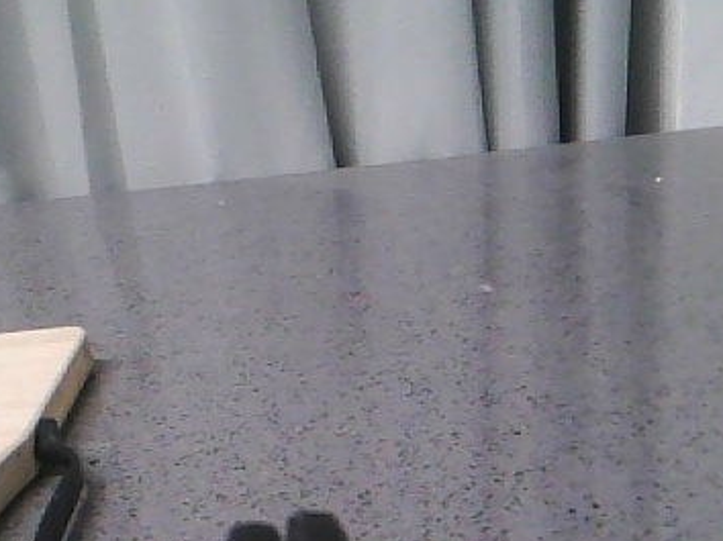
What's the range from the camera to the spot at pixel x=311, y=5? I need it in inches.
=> 28.0 in
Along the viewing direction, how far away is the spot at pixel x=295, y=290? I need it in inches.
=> 19.6 in
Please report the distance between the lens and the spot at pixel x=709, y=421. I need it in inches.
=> 13.3 in
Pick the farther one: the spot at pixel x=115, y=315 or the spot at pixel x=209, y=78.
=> The spot at pixel x=209, y=78
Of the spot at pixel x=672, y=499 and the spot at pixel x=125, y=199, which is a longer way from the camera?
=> The spot at pixel x=125, y=199
